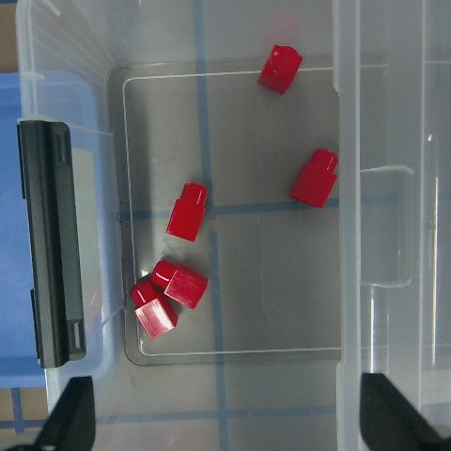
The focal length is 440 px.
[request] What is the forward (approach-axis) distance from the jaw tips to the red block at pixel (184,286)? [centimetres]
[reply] 28.1 centimetres
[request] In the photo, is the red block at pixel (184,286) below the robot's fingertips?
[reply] no
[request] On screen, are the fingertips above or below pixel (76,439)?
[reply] above
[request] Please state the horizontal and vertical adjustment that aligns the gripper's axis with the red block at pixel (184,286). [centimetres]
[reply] 2.1 centimetres left, 3.5 centimetres down
